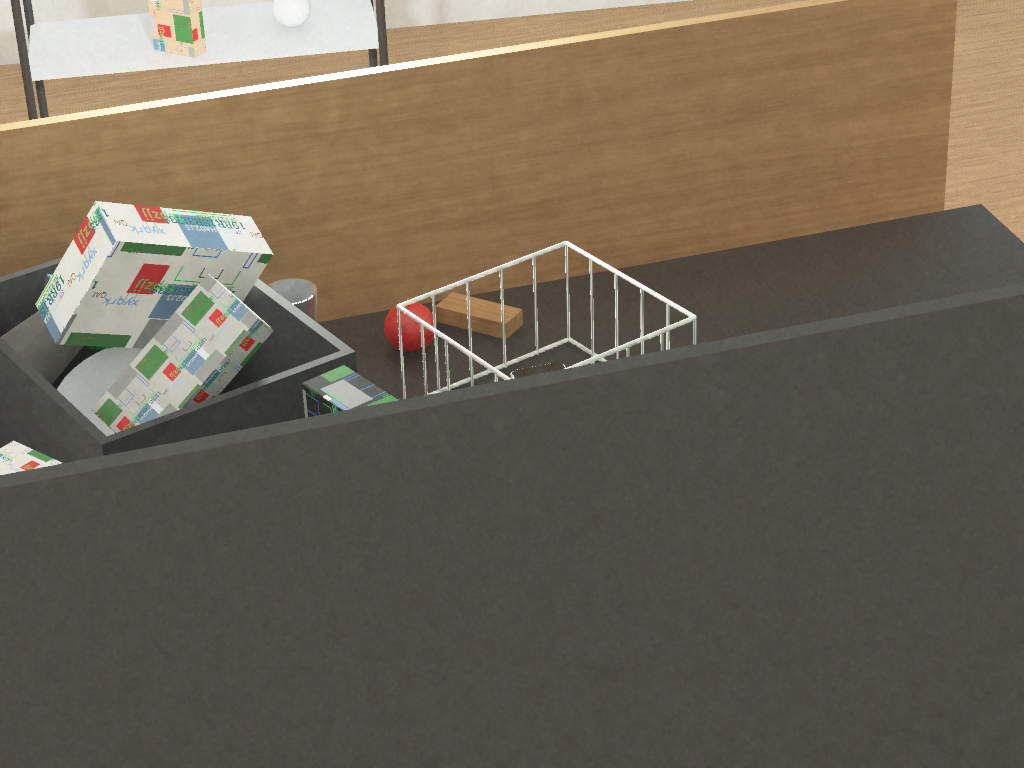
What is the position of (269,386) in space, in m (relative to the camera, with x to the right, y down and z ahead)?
(-0.254, 0.003, 2.461)

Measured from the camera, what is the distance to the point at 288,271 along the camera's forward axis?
122.77 inches

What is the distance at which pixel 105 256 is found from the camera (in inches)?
97.47

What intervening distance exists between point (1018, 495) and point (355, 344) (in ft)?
3.21

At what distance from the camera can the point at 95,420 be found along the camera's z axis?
8.625ft

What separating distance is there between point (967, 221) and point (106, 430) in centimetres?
124.5

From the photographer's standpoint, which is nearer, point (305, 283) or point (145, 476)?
point (145, 476)

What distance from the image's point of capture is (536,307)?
289.1 cm

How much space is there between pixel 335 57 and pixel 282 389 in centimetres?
325.9

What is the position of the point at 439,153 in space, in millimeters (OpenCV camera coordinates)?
(-96, -304, 3099)

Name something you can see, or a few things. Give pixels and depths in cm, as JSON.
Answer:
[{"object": "box", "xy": [144, 271], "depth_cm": 252.0}]

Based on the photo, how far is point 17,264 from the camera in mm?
2999

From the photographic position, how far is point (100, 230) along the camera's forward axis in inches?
97.79

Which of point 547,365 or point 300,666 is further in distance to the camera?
point 547,365

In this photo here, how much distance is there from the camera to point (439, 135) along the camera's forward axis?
3086 millimetres

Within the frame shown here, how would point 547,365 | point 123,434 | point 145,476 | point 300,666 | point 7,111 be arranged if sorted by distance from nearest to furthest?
point 145,476 → point 300,666 → point 123,434 → point 547,365 → point 7,111

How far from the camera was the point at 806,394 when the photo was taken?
2.15 meters

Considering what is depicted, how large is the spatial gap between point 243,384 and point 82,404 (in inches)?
8.22
